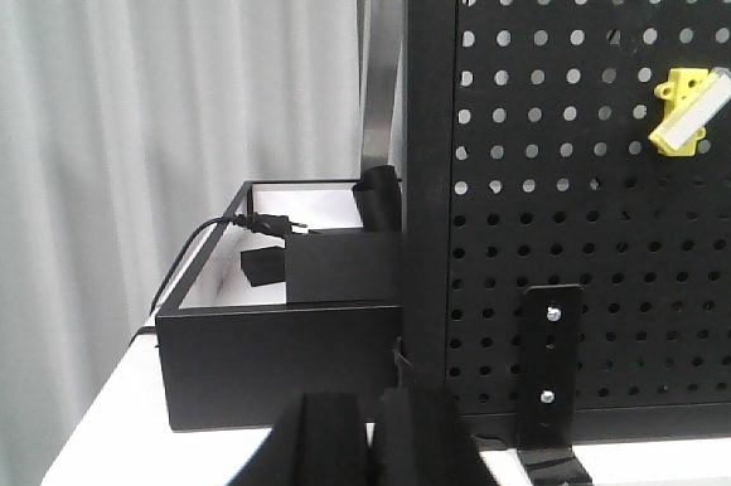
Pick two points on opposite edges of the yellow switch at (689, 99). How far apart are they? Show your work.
True span ~ 4.1 cm
Opposite edges: (657, 148), (709, 69)
Span in pixels = sqrt((709 - 657)**2 + (148 - 69)**2) = 95 px
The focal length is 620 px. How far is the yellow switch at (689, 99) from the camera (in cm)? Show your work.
Depth = focal length * true span / span in pixels = 620 * 4.1 / 95 = 26.8 cm
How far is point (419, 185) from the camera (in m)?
0.29
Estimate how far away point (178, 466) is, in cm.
33.1
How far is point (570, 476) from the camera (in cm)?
31.3
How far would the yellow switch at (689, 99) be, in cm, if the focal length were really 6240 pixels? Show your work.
Depth = focal length * true span / span in pixels = 6240 * 4.1 / 95 = 269.3 cm
